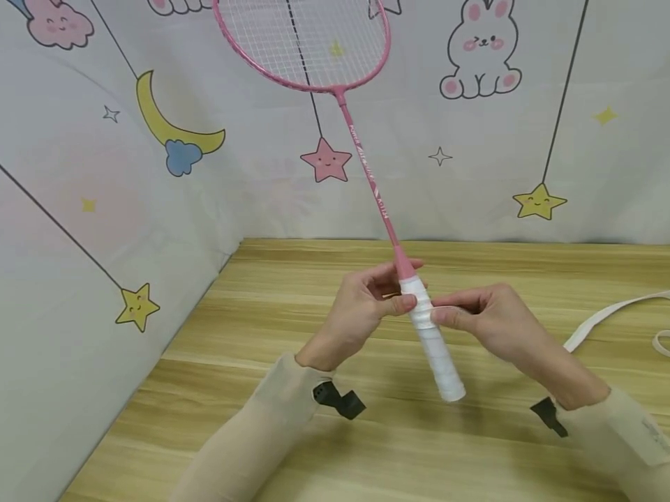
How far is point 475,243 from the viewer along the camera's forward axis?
0.69 meters

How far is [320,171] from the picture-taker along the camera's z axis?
689 millimetres

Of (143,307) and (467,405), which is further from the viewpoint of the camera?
(143,307)

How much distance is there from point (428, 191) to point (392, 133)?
143 mm

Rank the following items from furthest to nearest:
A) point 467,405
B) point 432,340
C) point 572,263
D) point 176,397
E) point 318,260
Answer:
point 318,260, point 572,263, point 176,397, point 467,405, point 432,340

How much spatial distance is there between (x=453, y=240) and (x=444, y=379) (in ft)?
1.39

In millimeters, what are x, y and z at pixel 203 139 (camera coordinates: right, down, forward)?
(-256, -243, 687)

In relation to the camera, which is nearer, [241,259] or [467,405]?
[467,405]

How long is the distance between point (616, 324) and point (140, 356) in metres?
0.74

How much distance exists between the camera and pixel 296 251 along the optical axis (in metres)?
0.79

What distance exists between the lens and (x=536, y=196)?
609 mm

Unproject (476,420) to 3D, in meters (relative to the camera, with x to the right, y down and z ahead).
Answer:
(0.187, 0.248, 0.439)

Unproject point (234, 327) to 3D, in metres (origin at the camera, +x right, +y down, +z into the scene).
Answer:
(-0.181, 0.154, 0.633)

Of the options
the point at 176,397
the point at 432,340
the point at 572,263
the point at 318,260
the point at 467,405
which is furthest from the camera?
the point at 318,260

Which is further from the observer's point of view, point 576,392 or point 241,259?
point 241,259

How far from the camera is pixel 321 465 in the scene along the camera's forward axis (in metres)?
0.43

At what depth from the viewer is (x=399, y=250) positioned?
385 millimetres

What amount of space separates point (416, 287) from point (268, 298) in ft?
1.25

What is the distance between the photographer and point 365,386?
1.652ft

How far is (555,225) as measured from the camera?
637 millimetres

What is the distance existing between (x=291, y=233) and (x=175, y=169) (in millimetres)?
281

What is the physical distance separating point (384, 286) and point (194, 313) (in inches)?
17.06

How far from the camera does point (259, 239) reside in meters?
0.84
